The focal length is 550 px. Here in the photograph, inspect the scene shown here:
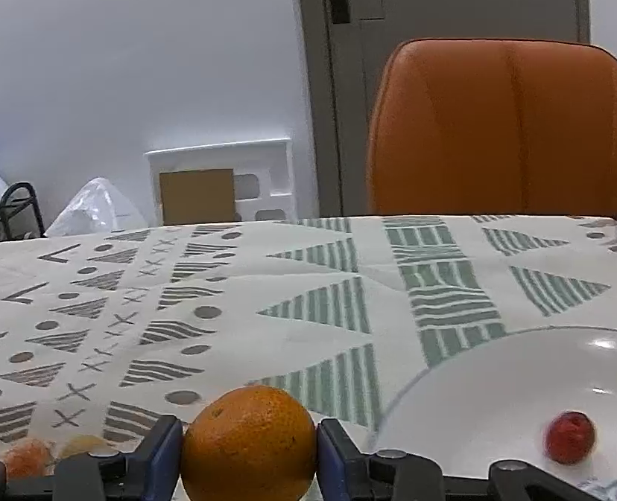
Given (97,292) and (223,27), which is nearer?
(97,292)

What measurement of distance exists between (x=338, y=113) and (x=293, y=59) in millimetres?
213

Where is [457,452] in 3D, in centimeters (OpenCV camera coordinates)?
(6.6, 8.6, 22.6)

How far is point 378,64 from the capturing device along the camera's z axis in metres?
1.58

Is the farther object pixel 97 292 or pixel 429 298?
pixel 97 292

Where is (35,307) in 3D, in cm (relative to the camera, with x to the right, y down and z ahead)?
(-21.8, 4.4, 40.7)

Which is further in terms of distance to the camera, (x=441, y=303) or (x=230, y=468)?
(x=441, y=303)

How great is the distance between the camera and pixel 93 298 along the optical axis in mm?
416

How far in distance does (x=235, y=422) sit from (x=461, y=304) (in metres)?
0.27

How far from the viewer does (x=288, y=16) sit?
5.070ft

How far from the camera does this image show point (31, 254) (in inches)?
20.39

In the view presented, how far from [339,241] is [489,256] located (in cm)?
12.9

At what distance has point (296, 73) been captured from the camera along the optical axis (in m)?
1.62

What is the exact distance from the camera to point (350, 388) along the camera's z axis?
29.4 centimetres

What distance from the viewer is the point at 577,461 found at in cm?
21.9

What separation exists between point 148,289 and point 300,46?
52.48 inches

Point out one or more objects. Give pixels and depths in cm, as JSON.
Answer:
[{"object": "white plate", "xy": [498, 359], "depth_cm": 25.5}, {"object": "orange chair", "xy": [524, 132], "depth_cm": 74.1}, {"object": "small red fruit", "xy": [570, 438], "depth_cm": 21.9}]

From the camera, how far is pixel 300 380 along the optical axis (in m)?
0.30
